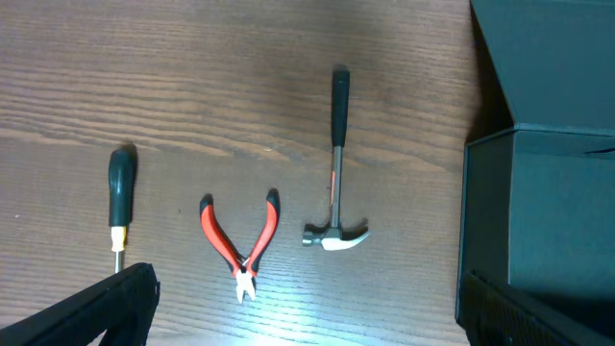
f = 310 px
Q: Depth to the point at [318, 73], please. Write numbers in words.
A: thirteen inches
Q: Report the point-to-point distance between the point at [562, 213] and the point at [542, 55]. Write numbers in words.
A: six inches
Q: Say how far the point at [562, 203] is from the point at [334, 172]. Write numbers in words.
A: nine inches
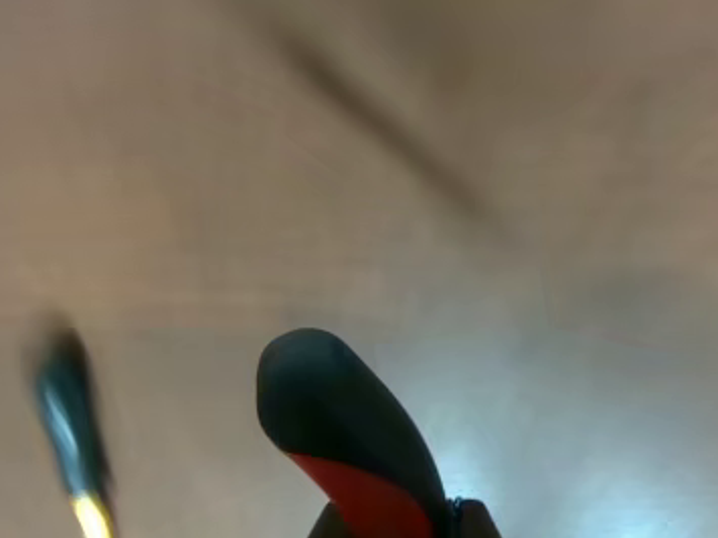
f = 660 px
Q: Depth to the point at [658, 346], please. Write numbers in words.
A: ten inches
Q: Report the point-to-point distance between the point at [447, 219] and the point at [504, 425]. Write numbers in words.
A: four inches
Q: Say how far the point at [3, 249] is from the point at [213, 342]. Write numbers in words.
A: four inches
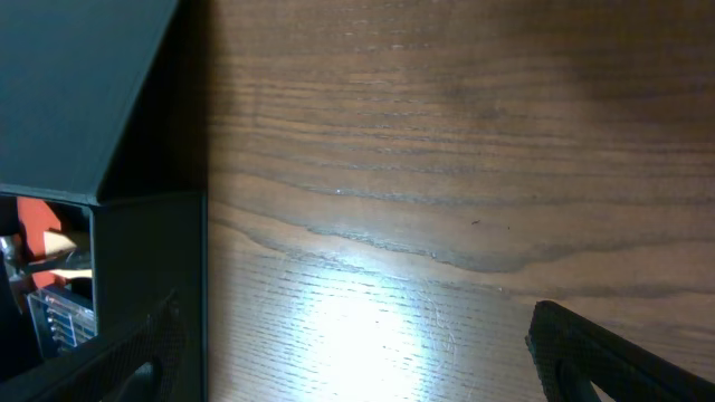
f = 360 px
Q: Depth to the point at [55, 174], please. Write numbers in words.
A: eight inches
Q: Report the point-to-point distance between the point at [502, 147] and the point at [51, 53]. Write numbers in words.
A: twelve inches
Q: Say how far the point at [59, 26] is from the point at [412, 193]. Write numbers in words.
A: eleven inches
